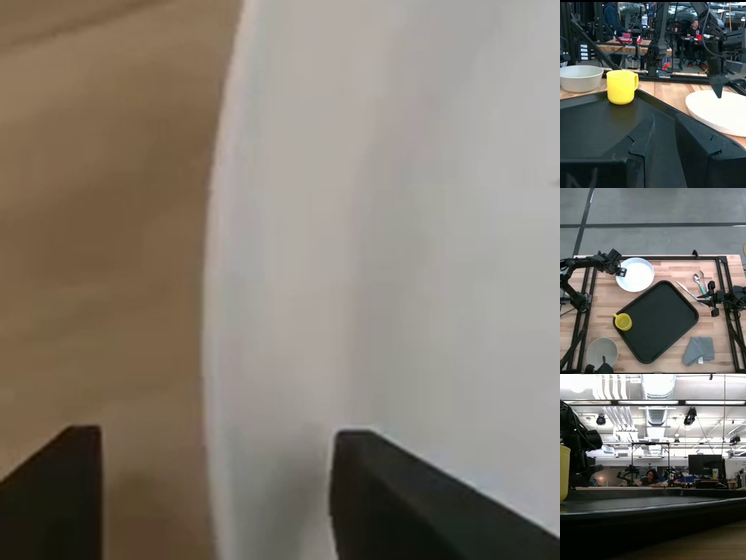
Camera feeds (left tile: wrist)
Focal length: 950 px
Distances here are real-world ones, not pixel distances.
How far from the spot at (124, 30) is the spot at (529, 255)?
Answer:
5.9 centimeters
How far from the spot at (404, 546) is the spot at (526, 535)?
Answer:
1.1 centimeters
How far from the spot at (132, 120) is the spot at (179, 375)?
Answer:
3.3 centimeters
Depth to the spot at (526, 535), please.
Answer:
8.1 centimeters
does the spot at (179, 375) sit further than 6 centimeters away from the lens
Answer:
yes
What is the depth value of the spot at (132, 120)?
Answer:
12.0 centimeters
